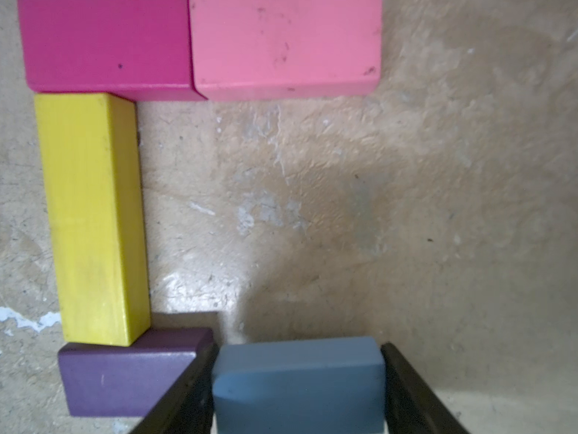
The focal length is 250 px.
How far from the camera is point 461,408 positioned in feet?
0.34

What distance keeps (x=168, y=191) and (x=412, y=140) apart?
9.9 centimetres

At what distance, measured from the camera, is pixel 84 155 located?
92 millimetres

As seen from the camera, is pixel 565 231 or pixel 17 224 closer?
pixel 565 231

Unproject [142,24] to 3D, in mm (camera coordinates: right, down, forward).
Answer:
(-47, -58, 82)

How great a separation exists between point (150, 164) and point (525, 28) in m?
0.15

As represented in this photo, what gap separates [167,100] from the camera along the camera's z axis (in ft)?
0.32

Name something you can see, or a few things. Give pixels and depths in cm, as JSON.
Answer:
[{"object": "magenta block", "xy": [105, 45], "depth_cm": 8.4}, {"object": "long yellow block", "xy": [94, 218], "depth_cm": 9.5}, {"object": "purple block", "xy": [124, 375], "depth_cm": 10.3}, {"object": "grey-blue block", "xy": [297, 383], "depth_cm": 8.0}]

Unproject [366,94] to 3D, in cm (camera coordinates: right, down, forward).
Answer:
(2.9, -4.2, 9.1)

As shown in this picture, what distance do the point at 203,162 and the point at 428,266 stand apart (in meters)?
0.10

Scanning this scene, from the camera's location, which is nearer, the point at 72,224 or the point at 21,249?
the point at 72,224

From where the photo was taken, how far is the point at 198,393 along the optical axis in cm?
7.8

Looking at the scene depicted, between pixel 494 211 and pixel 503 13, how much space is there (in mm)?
64

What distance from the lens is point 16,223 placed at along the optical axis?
0.12m

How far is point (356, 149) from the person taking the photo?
0.311 feet

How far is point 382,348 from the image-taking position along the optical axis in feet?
0.30

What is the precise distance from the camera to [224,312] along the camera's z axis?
0.11 meters
